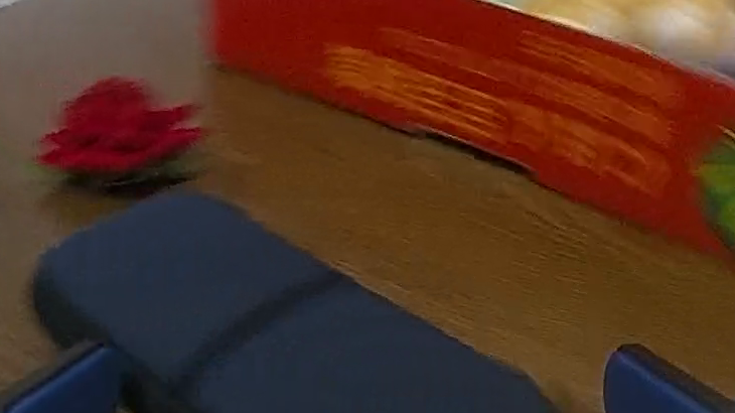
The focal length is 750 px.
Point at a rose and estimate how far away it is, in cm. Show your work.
Position in the image: (112, 134)
Edges: (104, 179), (144, 86)
Size in the image = sqrt((144 - 104)**2 + (179 - 86)**2) = 101 px
Physical size ~ 3.9 cm
Distance from the camera = focal length * physical size / size in the image = 750 * 3.9 / 101 = 29.0 cm
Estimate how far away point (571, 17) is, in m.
0.330
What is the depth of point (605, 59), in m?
0.268
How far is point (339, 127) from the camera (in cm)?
34.6
